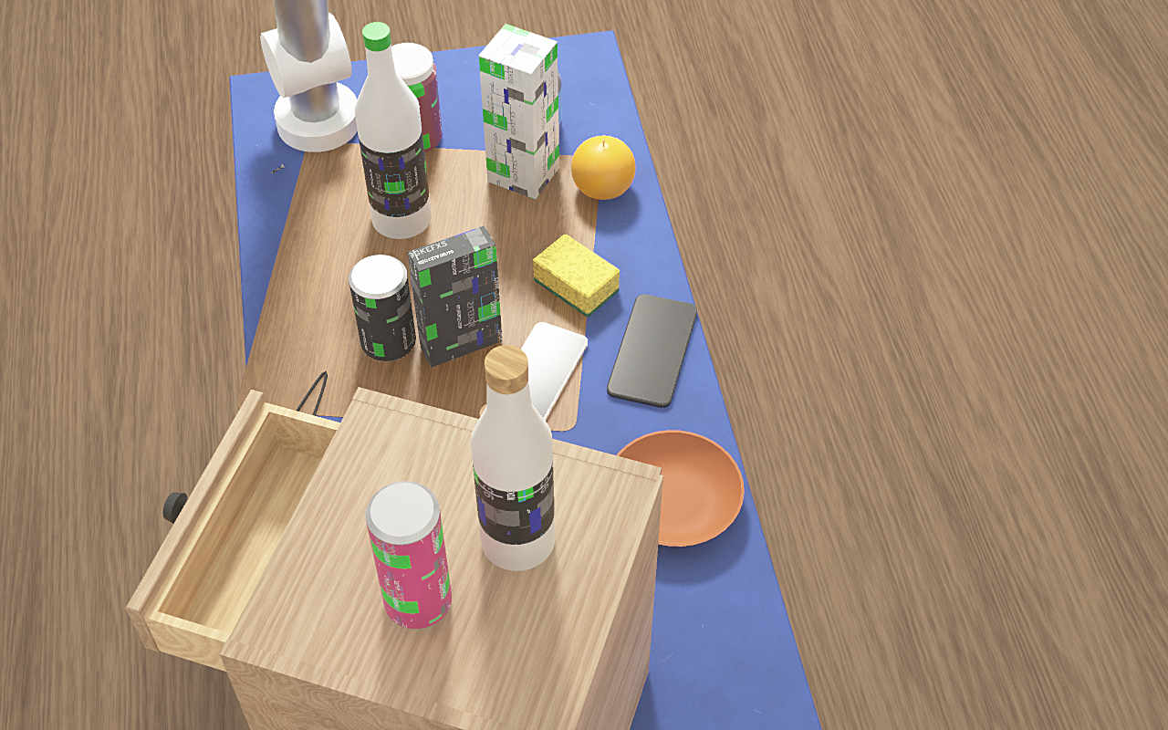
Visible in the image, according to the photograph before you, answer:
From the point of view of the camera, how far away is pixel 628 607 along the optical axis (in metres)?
1.242

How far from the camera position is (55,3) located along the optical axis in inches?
132.91

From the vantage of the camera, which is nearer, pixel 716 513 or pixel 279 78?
pixel 716 513

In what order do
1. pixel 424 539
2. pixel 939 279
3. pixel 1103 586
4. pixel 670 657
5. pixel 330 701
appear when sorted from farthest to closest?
pixel 939 279 → pixel 1103 586 → pixel 670 657 → pixel 330 701 → pixel 424 539

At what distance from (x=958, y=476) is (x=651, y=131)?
99.3cm

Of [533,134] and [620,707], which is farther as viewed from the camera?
[533,134]

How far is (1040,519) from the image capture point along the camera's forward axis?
100.17 inches

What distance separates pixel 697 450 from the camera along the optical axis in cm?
168.3

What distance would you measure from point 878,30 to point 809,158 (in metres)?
0.441

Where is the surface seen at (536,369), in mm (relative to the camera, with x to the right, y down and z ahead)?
(-56, 5, 1762)

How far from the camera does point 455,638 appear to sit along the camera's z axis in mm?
1160

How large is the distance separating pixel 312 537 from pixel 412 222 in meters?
0.738

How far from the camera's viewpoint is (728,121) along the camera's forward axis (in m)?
3.141

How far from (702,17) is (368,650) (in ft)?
8.013

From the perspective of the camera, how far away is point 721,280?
9.422 ft

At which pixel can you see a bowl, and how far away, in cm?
(691, 484), 166.9 cm

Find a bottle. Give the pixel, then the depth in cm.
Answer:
(513,467), 108.4 cm

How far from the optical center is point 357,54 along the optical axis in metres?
3.270

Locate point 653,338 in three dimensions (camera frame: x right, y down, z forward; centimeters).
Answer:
(8.3, -3.2, 179.1)
